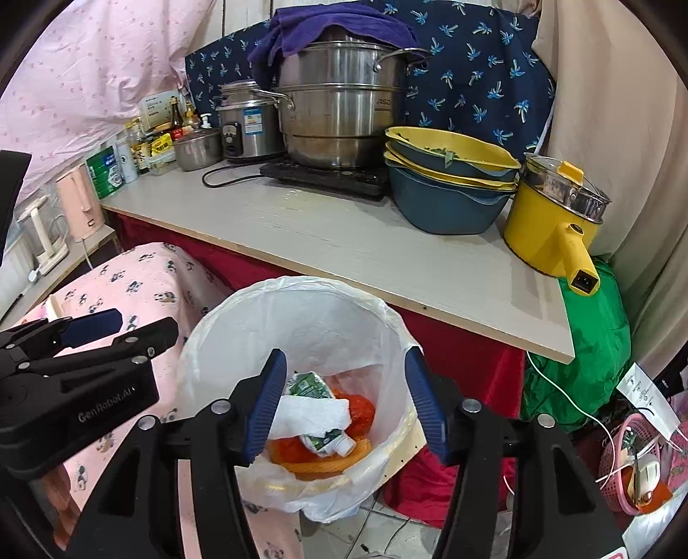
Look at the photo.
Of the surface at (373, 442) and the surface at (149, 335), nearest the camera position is the surface at (149, 335).
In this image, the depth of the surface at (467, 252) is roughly 37.9 cm.
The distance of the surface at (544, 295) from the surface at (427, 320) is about 19.3 cm.
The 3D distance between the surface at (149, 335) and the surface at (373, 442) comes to 30.9 cm.
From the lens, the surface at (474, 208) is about 35.4 cm away.
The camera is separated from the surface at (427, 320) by 32.1 cm.
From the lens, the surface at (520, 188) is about 34.0 cm away.
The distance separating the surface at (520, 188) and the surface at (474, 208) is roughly 9.9 cm.
